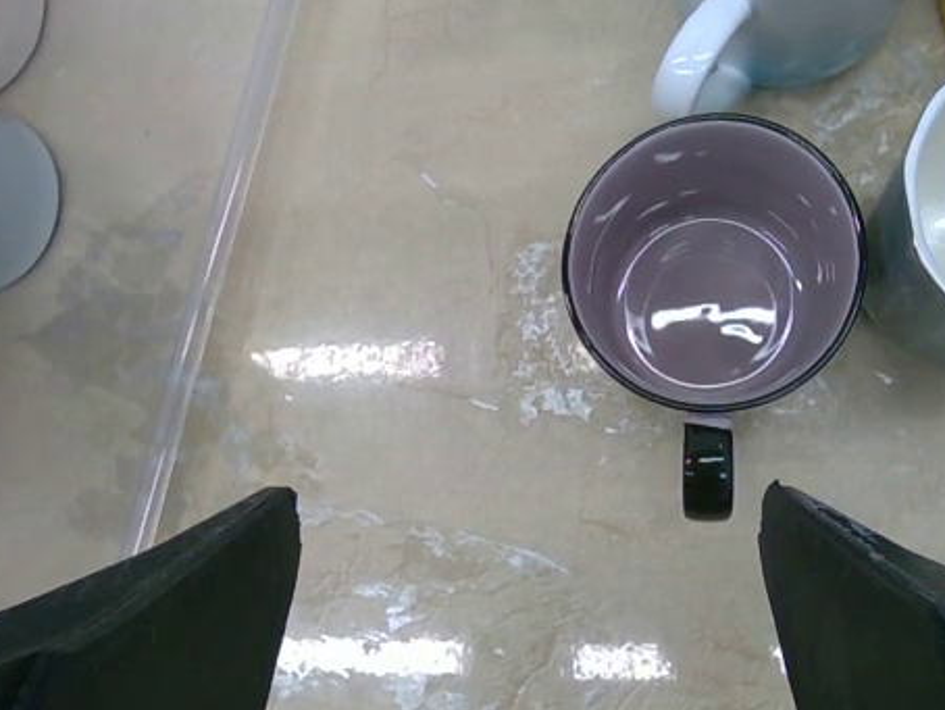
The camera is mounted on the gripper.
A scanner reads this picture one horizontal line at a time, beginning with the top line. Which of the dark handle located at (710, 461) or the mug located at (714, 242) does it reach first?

the mug

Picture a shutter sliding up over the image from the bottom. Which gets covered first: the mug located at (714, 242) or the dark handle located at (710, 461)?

the dark handle

